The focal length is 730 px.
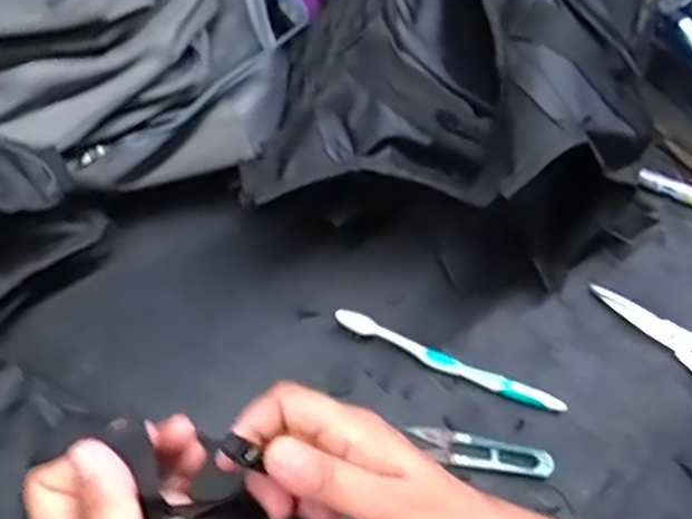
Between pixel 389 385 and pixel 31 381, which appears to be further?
pixel 389 385

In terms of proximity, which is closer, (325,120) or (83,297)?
(325,120)

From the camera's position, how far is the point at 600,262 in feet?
1.99

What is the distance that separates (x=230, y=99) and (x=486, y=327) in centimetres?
26.2

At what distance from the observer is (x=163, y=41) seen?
1.942ft

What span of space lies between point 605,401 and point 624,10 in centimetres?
35.9

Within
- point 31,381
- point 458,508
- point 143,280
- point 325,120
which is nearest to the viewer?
point 458,508

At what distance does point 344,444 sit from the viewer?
12.48 inches

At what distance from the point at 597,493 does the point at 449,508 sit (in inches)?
9.13

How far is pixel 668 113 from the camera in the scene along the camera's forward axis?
0.67 metres

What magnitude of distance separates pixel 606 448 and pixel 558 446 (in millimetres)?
35

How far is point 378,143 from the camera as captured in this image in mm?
497

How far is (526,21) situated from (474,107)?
0.07 metres

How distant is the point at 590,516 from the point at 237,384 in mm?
266

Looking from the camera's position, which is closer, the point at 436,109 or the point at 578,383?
the point at 436,109

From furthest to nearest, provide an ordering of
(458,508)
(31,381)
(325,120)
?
(325,120), (31,381), (458,508)

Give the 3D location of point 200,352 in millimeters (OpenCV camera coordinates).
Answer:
(-108, 69, 550)

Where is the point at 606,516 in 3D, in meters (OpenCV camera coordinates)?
(0.180, 0.177, 0.491)

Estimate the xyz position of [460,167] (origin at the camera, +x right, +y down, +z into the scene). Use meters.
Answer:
(0.080, -0.064, 0.503)

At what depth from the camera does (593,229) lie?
22.86 inches

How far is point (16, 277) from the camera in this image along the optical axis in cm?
52.4

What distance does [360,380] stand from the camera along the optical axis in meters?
0.54

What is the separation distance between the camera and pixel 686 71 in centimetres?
64.3
